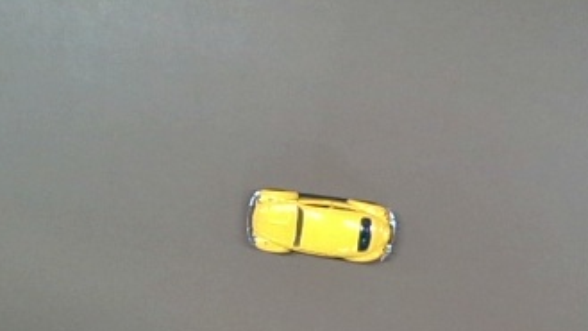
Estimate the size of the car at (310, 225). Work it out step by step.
Actual size ~ 11.3 cm
Opposite edges: (249, 218), (396, 235)
Size in pixels = sqrt((396 - 249)**2 + (235 - 218)**2) = 148 px
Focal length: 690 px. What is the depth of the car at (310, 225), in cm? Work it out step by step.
Depth = focal length * actual size / size in pixels = 690 * 11.3 / 148 = 52.7 cm
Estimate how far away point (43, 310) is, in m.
0.558
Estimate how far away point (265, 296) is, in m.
0.558
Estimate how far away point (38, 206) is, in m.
0.544
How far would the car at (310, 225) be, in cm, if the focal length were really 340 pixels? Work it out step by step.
Depth = focal length * actual size / size in pixels = 340 * 11.3 / 148 = 26.0 cm
